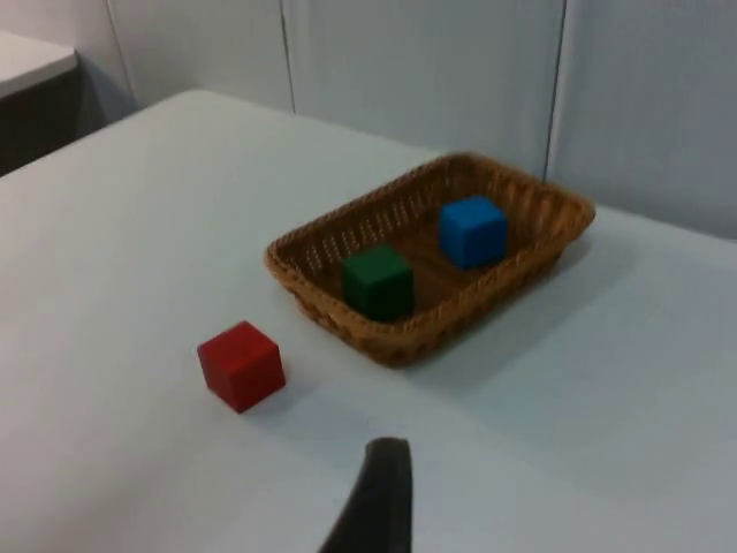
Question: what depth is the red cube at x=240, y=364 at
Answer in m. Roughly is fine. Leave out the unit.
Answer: 0.56

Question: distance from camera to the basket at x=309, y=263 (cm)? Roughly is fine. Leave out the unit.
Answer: 69

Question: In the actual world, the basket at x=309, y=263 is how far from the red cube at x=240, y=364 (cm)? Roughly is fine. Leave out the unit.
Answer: 16

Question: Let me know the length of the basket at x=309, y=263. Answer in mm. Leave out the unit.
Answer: 286

